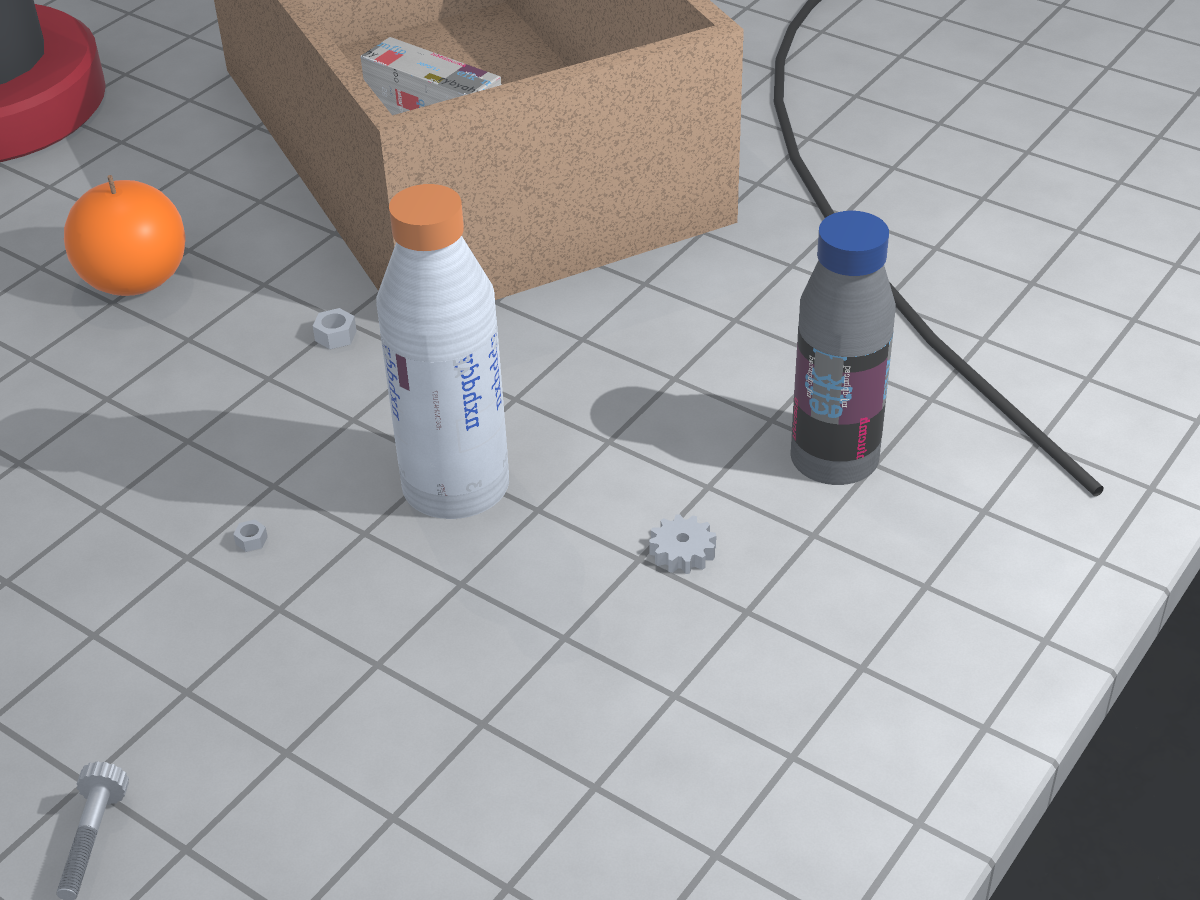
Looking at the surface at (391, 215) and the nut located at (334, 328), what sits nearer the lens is the surface at (391, 215).
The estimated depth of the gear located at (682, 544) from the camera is 0.800 meters.
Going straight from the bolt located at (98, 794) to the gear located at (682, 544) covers 0.270 meters.
